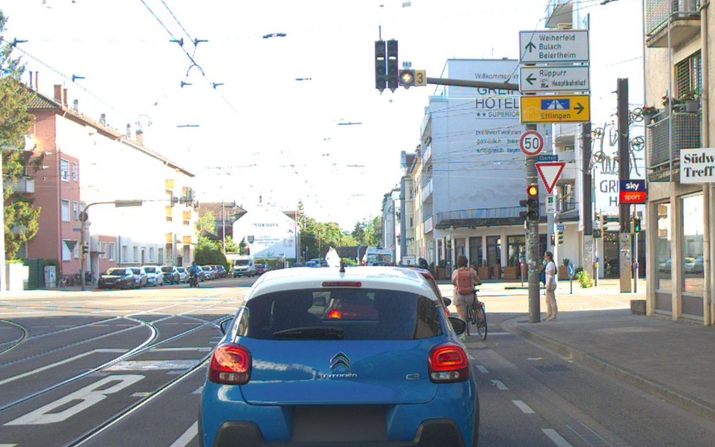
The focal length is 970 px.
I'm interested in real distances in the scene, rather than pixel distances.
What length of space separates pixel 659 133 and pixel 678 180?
120 centimetres

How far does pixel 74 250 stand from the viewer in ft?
211

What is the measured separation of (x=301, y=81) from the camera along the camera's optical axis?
76.9ft

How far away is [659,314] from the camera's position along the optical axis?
2199 centimetres

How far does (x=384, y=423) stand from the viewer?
5.54 meters

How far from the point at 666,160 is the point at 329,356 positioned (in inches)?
621

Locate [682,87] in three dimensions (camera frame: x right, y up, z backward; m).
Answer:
(7.04, 2.82, -20.64)

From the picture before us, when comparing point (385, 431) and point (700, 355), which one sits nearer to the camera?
point (385, 431)

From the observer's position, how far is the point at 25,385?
12697mm

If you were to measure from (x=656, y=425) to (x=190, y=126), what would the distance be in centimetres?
6284

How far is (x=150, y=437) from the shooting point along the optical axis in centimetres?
884

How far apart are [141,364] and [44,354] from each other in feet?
9.80

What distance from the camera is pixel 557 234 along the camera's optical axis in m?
57.7

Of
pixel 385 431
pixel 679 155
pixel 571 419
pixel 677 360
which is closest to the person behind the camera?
pixel 385 431

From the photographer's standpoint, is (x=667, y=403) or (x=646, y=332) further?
(x=646, y=332)

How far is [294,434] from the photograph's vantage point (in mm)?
5511

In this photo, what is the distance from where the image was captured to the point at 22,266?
62.5 metres

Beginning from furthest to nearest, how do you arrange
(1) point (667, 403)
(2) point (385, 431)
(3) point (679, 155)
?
(3) point (679, 155) > (1) point (667, 403) > (2) point (385, 431)

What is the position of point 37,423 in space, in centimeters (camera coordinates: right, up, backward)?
(-306, -184, -960)

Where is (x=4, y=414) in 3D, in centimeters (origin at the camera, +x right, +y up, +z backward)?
(-367, -191, -1047)

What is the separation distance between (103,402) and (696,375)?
6.96 metres

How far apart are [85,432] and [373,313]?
177 inches
